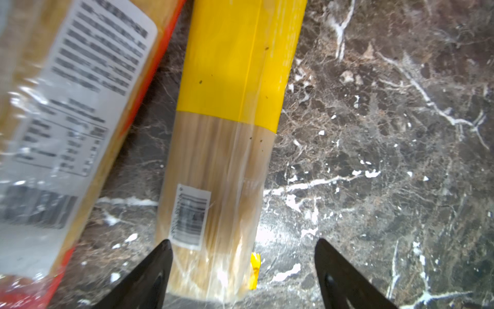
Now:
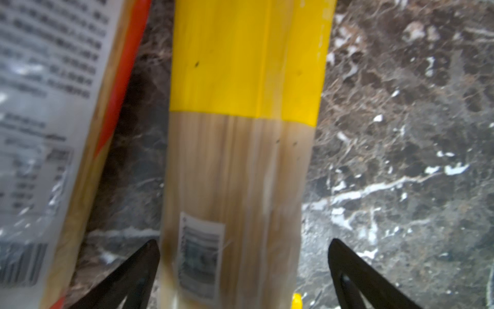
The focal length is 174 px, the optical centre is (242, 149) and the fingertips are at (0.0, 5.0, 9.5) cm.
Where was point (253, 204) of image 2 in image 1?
[231, 178]
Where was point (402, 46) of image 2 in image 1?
[339, 85]
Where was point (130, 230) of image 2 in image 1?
[132, 199]
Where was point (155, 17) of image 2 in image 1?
[170, 42]
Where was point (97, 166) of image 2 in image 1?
[119, 144]
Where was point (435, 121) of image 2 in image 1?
[359, 139]
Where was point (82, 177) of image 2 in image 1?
[108, 151]
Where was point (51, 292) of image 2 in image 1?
[68, 239]
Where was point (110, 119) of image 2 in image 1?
[133, 111]
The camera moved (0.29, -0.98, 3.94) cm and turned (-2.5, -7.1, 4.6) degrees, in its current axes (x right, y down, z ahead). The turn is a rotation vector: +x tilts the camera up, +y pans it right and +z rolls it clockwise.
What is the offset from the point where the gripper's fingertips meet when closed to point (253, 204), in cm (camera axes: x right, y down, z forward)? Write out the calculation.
Same point in image 1: (231, 178)
Lens distortion: small
Without the rotation = (231, 178) rotated by (2.5, 7.1, -4.6) degrees = (255, 170)
Disparity in y = 170 − 204 = -34 px
Pixels from centre = 170 − 149 = 21 px
Depth = (focal length × move down − pixels from centre × move ahead) ÷ disparity = (174 × (-0.98) − 21 × 3.94) ÷ (-34) = (-170.52 − 82.74) ÷ (-34) = -253.26 ÷ (-34) = 7.4 cm
Right of the camera ≈ 0.5 cm
Down from the camera ≈ 2.2 cm
From the fingertips = (right, down, depth) − fingertips = (0.5, 2.2, 7.4) − (0.0, 5.0, 9.5) = (0.5, -2.8, -2.1) cm
Between the fingers? no
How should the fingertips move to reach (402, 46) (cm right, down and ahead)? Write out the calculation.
Same point in image 1: (339, 85)
Lens distortion: small
Without the rotation = (339, 85) rotated by (2.5, 7.1, -4.6) degrees = (365, 61)
Disparity in x = 365 − 402 = -37 px
Pixels from centre = 365 − 242 = 123 px
Depth = (focal length × move right − pixels from centre × move ahead) ÷ disparity = (174 × 0.29 − 123 × 3.94) ÷ (-37) = (50.46 − 484.62) ÷ (-37) = -434.16 ÷ (-37) = 11.7 cm
Right of the camera ≈ 10.8 cm
Down from the camera ≈ -6.5 cm
From the fingertips = (right, down, depth) − fingertips = (10.8, -6.5, 11.7) − (0.0, 5.0, 9.5) = (10.8, -11.5, 2.2) cm
Between the fingers? no
